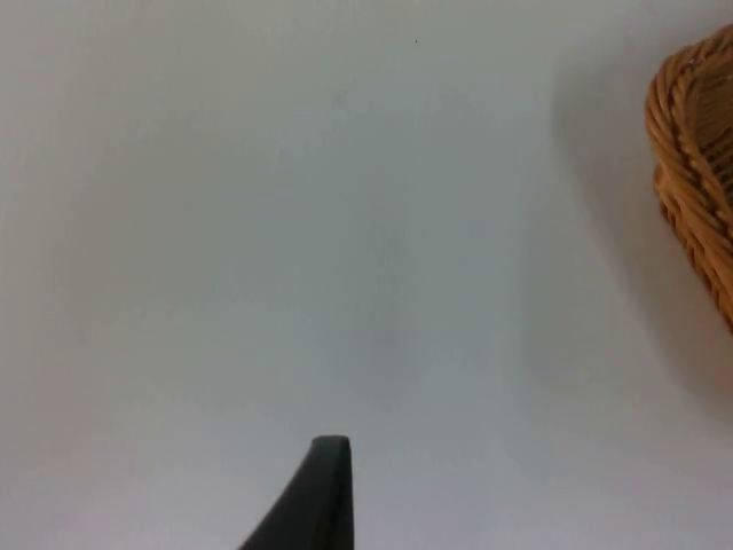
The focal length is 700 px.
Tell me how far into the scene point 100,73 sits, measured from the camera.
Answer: around 355 mm
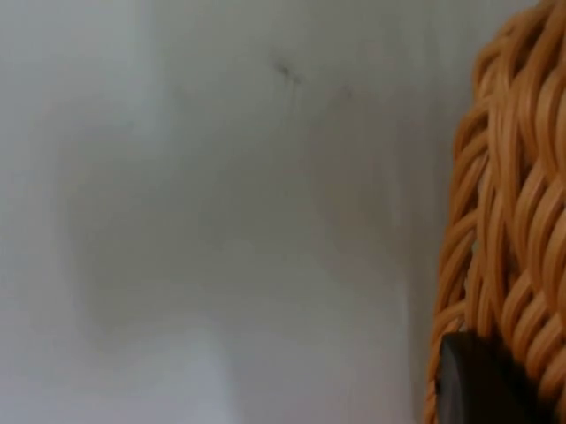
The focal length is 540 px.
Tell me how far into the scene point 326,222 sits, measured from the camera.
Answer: around 143 mm
